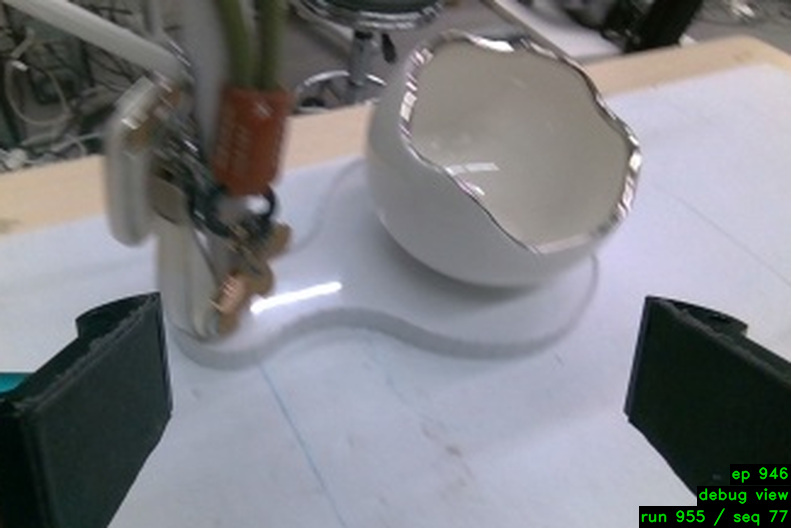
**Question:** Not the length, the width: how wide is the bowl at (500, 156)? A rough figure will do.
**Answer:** roughly 13 cm

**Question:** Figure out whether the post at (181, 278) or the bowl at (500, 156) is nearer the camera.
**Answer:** the post

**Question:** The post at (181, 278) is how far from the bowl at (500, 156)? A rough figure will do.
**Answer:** roughly 20 cm

